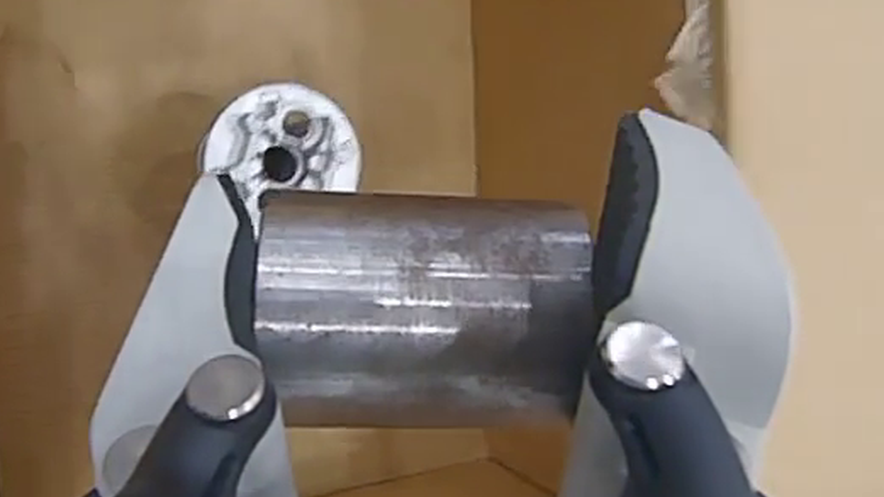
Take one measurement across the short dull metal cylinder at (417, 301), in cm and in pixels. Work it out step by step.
Actual size: about 3.2 cm
Edge pixels: (415, 427), (420, 195)
Apparent size = sqrt((420 - 415)^2 + (427 - 195)^2) = 232 px
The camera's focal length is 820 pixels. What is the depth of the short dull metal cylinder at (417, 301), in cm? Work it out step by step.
Distance = focal length * actual size / apparent size = 820 * 3.2 / 232 = 11.3 cm
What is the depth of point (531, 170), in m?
0.342
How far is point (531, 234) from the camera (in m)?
0.117
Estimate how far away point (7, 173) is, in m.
0.308
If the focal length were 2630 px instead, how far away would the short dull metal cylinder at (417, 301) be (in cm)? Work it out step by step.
Distance = focal length * actual size / apparent size = 2630 * 3.2 / 232 = 36.3 cm
